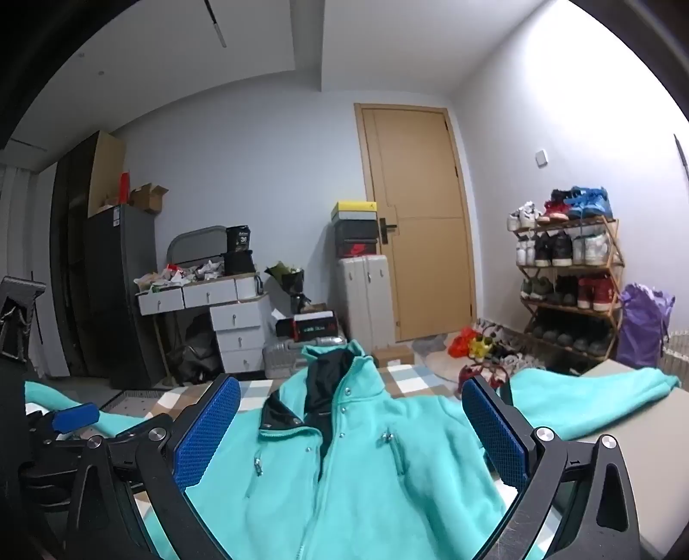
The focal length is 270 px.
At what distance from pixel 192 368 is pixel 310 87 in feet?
7.951

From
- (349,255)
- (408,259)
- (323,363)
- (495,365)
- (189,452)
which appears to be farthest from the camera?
(408,259)

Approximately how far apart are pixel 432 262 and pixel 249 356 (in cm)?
154.4

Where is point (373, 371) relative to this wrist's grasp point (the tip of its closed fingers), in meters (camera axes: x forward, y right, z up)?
(0.377, 0.040, -0.106)

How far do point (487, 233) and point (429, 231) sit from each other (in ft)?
1.619

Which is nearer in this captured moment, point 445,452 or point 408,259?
point 445,452

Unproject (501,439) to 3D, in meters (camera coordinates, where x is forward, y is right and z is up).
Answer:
(0.076, 0.054, -0.051)

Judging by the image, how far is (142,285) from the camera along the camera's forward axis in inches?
55.21

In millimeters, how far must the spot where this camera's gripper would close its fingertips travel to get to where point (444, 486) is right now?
229

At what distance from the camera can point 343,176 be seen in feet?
6.220

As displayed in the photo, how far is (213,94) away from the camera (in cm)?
160.7

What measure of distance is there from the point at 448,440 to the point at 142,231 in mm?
2240

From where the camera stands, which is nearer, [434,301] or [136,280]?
[136,280]

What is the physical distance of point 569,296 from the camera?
38.23 inches

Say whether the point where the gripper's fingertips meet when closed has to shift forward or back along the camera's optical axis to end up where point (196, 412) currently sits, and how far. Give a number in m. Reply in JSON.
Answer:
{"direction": "back", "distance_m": 0.049}

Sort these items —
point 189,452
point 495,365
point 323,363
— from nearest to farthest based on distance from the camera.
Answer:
point 189,452, point 323,363, point 495,365

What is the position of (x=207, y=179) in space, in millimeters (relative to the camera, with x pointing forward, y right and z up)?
(1739, -1157, 948)

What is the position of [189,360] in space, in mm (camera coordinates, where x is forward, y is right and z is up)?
(1531, -1106, -419)

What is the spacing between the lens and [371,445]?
14.93 inches

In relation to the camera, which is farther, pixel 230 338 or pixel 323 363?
pixel 230 338

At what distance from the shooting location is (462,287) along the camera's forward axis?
2.136m

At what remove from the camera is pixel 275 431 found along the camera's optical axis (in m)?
0.397

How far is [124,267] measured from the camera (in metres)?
1.301

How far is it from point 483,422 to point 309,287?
192.0cm

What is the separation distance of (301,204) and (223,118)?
1.104 metres

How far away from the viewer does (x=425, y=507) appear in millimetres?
224

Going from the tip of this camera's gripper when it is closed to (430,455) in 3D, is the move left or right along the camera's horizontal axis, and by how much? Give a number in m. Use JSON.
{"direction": "right", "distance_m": 0.098}
